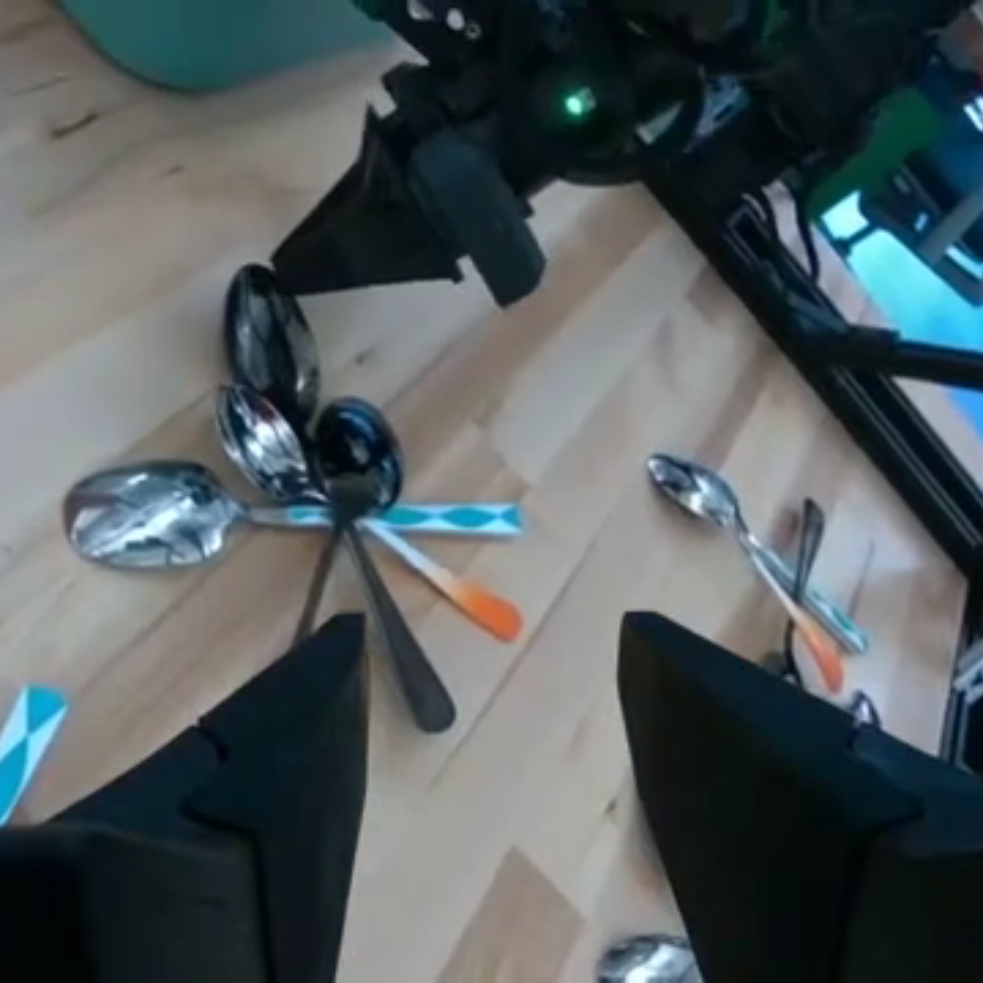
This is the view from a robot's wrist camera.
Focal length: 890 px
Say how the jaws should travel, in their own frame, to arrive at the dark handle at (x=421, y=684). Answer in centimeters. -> It's 0.9 cm left, 13.5 cm down and 21.2 cm forward.
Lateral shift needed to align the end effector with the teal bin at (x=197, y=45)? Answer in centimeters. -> 10.5 cm left.
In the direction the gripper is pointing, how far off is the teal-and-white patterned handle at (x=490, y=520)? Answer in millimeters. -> I'd say 283 mm.
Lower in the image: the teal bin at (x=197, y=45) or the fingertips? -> The fingertips are lower in the image.
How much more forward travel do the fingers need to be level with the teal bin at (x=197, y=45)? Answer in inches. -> The teal bin at (x=197, y=45): 12.8 in.
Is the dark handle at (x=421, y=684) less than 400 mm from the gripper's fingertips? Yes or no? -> Yes
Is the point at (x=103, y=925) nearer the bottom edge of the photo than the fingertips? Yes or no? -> Yes.
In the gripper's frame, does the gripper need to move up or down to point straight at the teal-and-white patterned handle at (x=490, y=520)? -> You'd move down.
